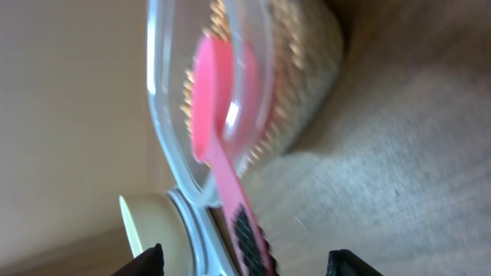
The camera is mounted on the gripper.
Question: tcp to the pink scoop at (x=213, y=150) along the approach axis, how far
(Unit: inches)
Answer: 2.2 in

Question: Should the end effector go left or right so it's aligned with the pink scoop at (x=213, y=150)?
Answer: left

